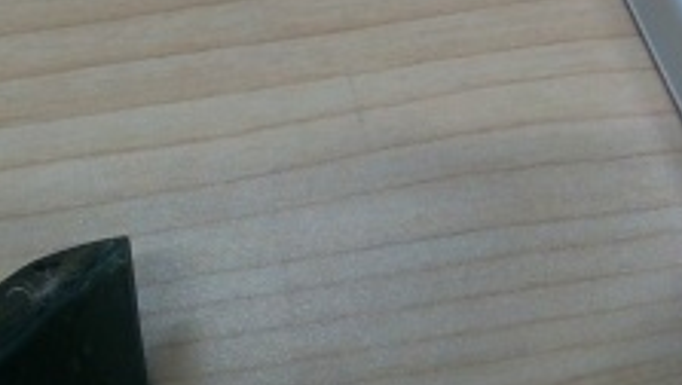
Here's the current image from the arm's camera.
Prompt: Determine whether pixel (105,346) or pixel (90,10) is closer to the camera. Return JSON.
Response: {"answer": "pixel (105,346)"}

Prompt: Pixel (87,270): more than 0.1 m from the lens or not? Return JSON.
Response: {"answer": false}

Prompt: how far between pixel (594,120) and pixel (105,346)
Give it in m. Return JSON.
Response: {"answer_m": 0.085}

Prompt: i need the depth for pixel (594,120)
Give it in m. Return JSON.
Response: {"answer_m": 0.113}

